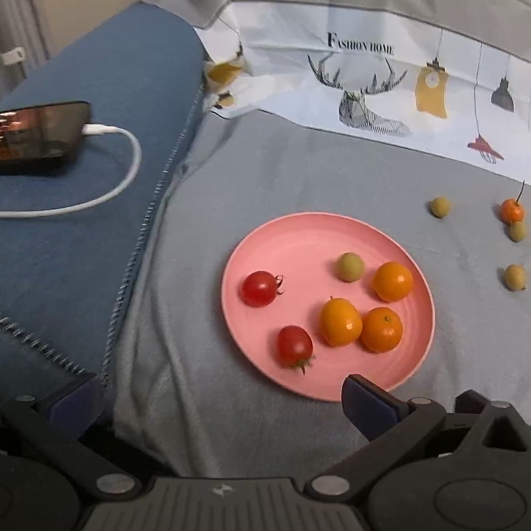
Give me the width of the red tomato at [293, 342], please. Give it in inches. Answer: 1.2 inches
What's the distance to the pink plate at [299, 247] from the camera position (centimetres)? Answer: 36.0 centimetres
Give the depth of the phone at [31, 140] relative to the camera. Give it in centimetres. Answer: 21.8 centimetres
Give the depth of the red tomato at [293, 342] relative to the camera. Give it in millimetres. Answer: 284 millimetres
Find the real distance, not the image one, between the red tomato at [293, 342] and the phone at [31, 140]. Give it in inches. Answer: 9.9 inches
